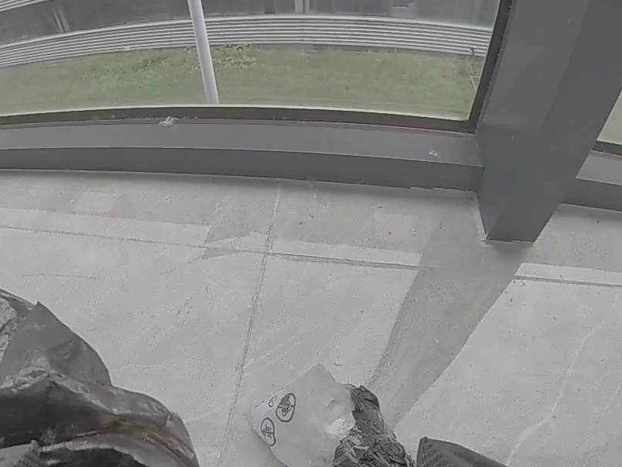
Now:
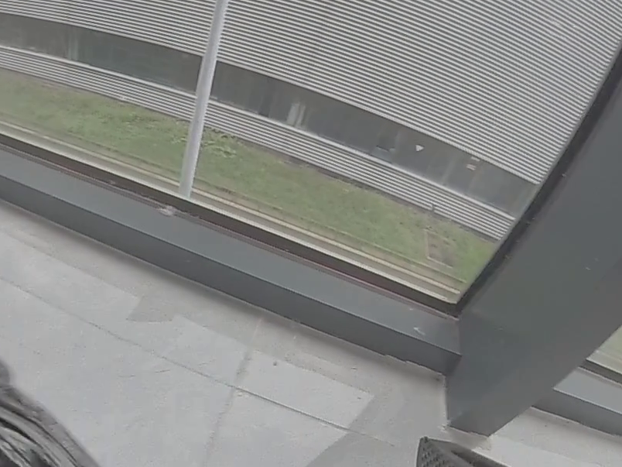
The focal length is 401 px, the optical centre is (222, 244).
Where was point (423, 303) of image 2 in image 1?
[435, 128]
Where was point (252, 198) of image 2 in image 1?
[241, 83]
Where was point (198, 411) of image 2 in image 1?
[237, 281]
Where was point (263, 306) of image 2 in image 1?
[280, 176]
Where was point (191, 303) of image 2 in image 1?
[214, 195]
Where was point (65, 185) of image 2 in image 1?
[76, 135]
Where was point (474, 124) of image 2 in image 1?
out of view
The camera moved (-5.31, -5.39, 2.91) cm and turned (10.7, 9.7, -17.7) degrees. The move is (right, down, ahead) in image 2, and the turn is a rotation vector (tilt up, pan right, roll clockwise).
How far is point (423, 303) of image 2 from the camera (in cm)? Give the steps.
Match in image 1: (435, 128)
Lens distortion: too large to triangulate
Estimated depth ~ 47.5 cm
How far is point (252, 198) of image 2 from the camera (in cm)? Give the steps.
Match in image 1: (241, 83)
Lens distortion: too large to triangulate
Estimated depth ~ 52.2 cm
